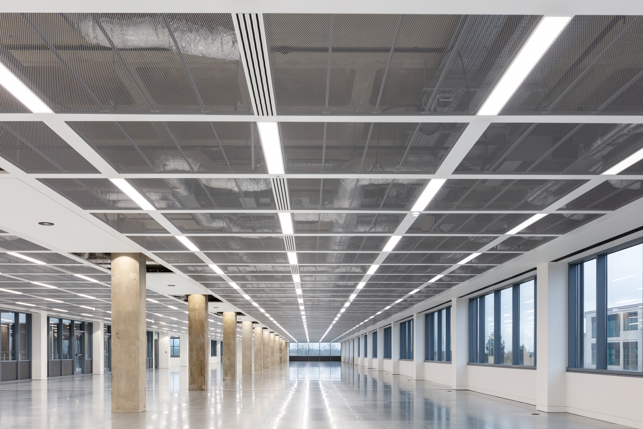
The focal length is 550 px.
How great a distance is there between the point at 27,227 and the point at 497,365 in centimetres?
2489

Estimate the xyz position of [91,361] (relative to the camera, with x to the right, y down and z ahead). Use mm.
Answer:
(-30031, 19146, 72312)

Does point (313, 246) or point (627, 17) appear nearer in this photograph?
point (627, 17)

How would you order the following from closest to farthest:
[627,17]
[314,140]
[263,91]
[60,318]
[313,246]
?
[627,17] < [263,91] < [314,140] < [313,246] < [60,318]

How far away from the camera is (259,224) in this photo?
1753 centimetres

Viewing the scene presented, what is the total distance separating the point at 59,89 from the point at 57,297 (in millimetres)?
37902

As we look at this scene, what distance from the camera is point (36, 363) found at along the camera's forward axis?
5472cm

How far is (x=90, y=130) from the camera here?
979 centimetres

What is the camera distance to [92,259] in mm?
25234

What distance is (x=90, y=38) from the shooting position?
7055mm

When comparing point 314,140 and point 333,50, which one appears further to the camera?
point 314,140

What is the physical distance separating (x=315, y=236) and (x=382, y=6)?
13914 mm

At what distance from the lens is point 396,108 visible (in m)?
8.88

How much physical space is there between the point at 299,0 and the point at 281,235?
43.9 ft

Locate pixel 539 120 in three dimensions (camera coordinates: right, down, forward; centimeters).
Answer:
(371, -159, 941)

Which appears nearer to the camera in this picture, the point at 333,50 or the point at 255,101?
the point at 333,50

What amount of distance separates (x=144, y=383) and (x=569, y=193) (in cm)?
1766

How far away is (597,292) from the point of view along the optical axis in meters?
20.6

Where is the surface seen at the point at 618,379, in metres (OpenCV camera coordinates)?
(9.85, 5.45, 18.34)

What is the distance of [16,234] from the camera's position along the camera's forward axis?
18969 mm

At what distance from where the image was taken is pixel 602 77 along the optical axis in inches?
312

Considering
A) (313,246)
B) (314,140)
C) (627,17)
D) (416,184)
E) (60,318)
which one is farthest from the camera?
(60,318)

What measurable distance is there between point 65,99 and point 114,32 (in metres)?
2.16
